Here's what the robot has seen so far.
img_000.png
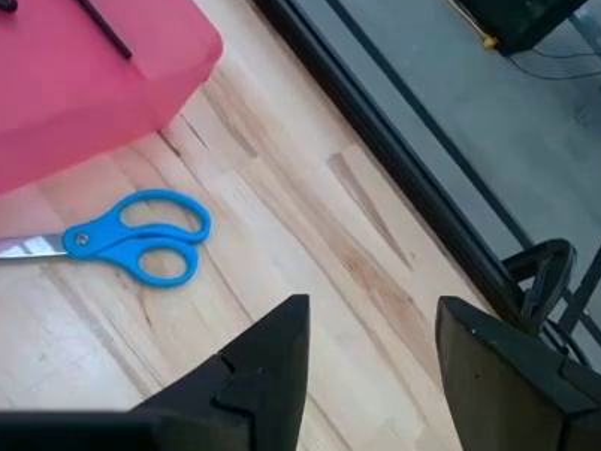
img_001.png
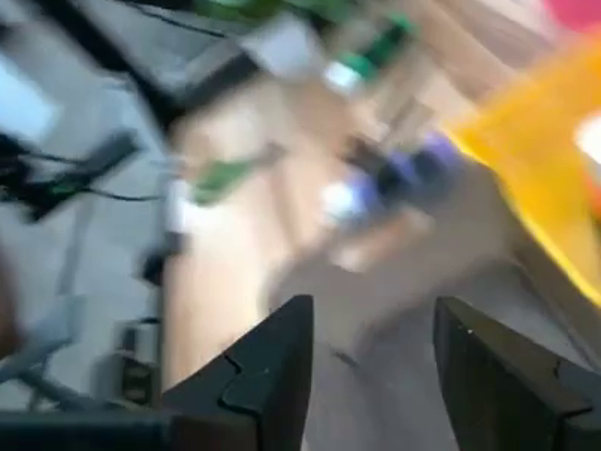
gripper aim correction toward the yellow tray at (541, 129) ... 5.1 inches right, 0.3 inches up
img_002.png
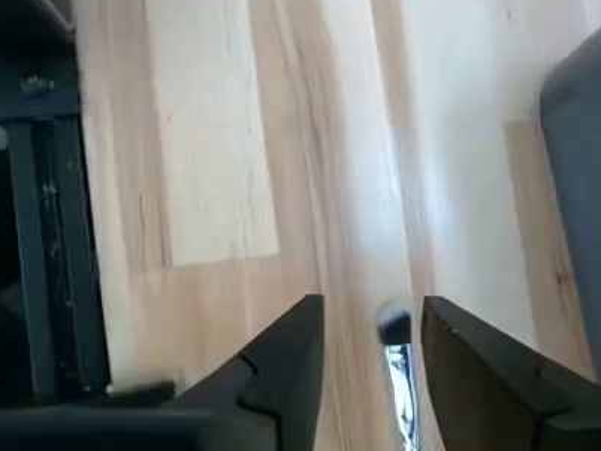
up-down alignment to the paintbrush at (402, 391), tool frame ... 2.0 inches down
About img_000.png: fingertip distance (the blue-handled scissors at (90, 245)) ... 7.6 inches
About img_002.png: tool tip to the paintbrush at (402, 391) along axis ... 1.4 inches
